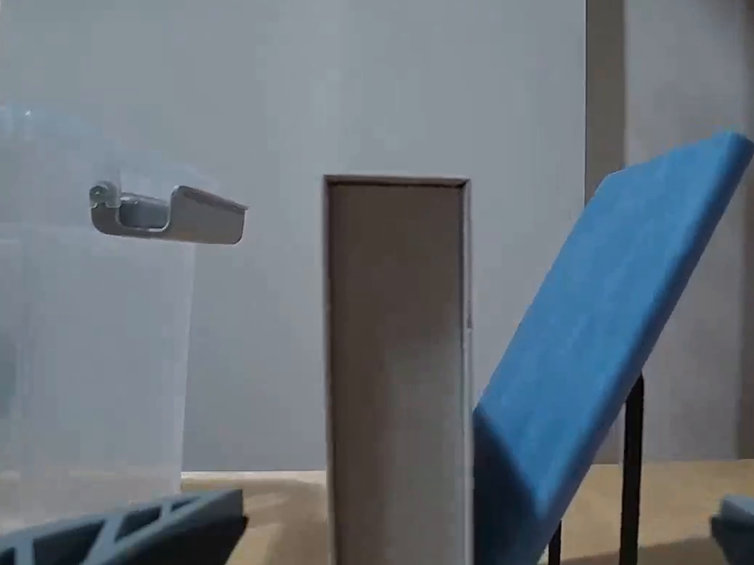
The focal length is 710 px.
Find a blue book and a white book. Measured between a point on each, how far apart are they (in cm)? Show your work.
Blue book: at (622, 269), depth ≈ 28.5 cm
White book: at (395, 234), depth ≈ 14.8 cm
Gap in the image plane ≈ 7.5 cm
Depth gap = 28.5 - 14.8 = 13.7 cm
Total distance = sqrt(gap in the image plane^2 + depth gap^2) = sqrt(7.5^2 + 13.7^2) = 15.6 cm
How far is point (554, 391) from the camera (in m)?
0.286
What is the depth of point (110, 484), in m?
0.334
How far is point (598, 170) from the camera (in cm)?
166.0
